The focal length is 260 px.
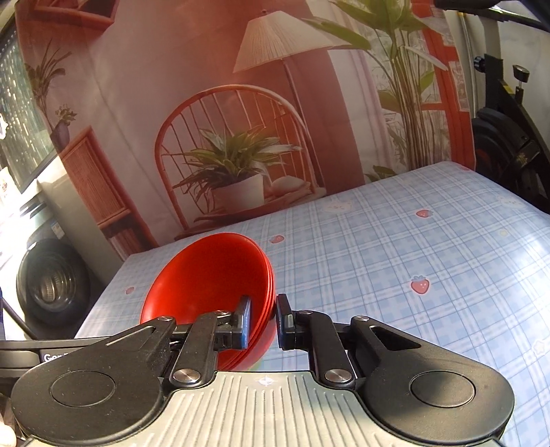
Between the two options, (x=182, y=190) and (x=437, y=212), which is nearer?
(x=437, y=212)

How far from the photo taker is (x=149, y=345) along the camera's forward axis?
0.224 feet

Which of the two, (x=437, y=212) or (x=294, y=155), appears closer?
(x=437, y=212)

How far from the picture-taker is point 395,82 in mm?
476

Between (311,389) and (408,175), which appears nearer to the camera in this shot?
(311,389)

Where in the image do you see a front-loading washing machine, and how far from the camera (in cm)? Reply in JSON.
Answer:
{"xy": [51, 285], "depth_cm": 107.2}

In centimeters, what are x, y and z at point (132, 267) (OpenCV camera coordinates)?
(-35.2, 7.2, 62.6)

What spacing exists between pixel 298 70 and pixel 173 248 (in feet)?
1.72

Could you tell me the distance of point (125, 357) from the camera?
0.196ft

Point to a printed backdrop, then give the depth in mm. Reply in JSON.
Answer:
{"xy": [240, 103], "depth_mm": 538}

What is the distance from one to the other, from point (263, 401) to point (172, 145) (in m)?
0.66

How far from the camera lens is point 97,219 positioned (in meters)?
0.73

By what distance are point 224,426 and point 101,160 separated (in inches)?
30.85

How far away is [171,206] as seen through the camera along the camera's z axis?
0.70 m

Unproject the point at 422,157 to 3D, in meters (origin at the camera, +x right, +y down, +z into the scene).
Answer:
(0.431, -0.225, 0.574)

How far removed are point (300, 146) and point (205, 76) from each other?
0.29 metres

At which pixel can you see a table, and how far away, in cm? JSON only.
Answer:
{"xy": [395, 261], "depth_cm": 31.6}

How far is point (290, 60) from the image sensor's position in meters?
0.47

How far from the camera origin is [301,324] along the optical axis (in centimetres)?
9.9

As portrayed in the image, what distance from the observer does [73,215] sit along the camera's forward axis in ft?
3.77
